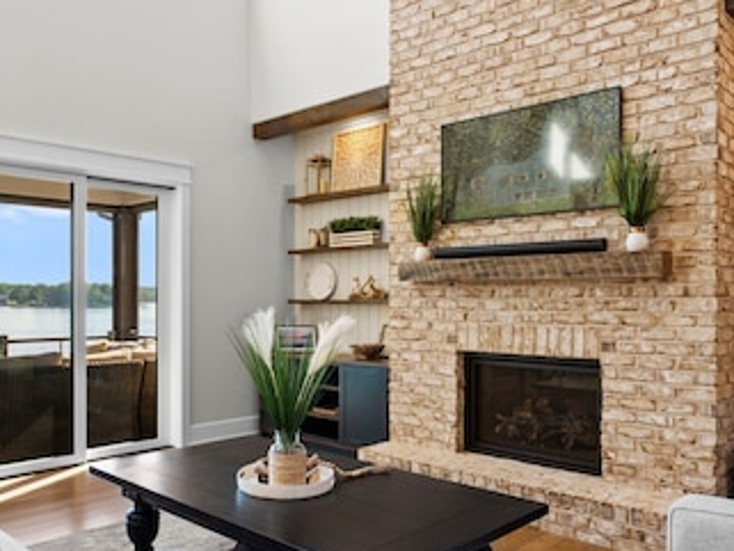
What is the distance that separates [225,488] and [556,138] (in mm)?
2752

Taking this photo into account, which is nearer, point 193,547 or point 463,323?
point 193,547

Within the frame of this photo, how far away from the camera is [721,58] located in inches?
145

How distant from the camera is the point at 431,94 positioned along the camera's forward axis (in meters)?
4.77

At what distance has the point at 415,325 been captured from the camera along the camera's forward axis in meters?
4.79

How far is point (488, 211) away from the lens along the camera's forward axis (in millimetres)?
4470

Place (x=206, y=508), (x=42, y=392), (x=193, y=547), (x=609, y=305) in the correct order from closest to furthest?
1. (x=206, y=508)
2. (x=193, y=547)
3. (x=609, y=305)
4. (x=42, y=392)

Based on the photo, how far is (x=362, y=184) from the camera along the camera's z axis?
561 centimetres

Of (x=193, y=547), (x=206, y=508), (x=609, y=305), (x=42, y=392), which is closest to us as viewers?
(x=206, y=508)

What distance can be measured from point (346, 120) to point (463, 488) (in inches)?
146

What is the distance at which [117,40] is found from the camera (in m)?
5.12

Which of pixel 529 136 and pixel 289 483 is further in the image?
pixel 529 136

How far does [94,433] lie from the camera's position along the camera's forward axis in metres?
5.08

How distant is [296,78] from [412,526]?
425 centimetres

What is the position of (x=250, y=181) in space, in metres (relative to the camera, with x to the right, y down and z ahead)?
(-1.00, -0.79, 5.99)

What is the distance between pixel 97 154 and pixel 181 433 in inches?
87.5

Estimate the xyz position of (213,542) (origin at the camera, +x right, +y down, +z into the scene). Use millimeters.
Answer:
(-749, 1301, 3340)

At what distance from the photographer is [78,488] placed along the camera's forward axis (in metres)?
4.31

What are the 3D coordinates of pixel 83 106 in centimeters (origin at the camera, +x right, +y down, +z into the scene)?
(-201, -119, 490)

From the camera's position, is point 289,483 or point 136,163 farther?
point 136,163

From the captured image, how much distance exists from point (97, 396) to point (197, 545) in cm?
217

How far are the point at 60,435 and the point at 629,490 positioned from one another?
3.68 m

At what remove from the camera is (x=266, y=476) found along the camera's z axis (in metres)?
2.66
